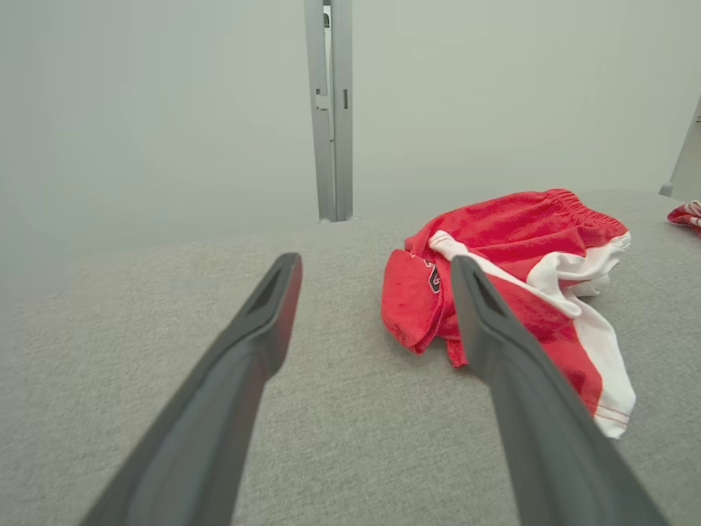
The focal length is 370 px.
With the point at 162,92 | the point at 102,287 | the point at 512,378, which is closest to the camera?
the point at 512,378

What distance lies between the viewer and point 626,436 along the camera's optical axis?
218mm

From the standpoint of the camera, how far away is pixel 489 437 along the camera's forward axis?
0.219 meters

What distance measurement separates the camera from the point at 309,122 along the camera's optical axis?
69.7 centimetres

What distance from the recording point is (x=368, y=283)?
1.140ft

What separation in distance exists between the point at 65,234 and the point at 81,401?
1.936ft

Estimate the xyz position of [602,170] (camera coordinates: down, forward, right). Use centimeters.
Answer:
(-24.3, 92.9, 66.6)

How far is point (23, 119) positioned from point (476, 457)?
791 mm

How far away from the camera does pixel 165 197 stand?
27.72 inches

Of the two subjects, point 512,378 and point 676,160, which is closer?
point 512,378

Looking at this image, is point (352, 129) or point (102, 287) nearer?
point (102, 287)

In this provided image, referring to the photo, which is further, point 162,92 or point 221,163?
point 221,163

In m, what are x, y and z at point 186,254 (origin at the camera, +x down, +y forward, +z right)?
(-0.010, 0.416, -0.182)

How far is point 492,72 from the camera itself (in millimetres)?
733

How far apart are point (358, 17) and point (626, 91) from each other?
0.679m

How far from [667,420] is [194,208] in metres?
0.745

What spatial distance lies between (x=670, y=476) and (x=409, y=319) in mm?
174

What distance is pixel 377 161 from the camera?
0.771 meters

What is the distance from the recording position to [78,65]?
22.40 inches

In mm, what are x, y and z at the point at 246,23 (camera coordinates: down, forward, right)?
(-397, 594, -173)

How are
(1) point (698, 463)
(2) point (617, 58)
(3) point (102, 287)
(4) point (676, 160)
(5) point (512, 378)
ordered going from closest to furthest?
1. (5) point (512, 378)
2. (1) point (698, 463)
3. (3) point (102, 287)
4. (2) point (617, 58)
5. (4) point (676, 160)

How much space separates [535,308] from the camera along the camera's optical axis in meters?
0.236

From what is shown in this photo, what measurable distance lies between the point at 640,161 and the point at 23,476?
1283 mm
